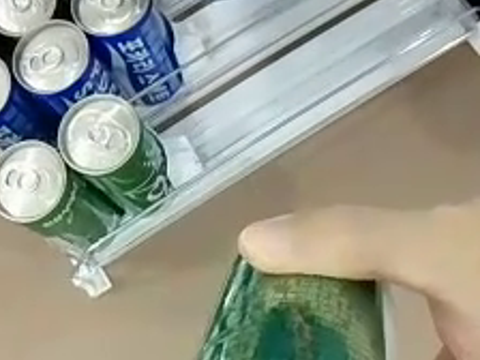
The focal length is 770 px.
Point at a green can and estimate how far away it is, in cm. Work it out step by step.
Location: (33, 189)
Opposite edges: (26, 225), (71, 177)
Span in the image = √((71 − 26)² + (225 − 177)²) = 66 px
Physical span ≈ 4.1 cm
Depth = focal length × physical span / span in the image = 770 × 4.1 / 66 = 47.8 cm
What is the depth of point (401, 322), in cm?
56.1
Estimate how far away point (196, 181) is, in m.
0.572
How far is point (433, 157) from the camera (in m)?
0.571
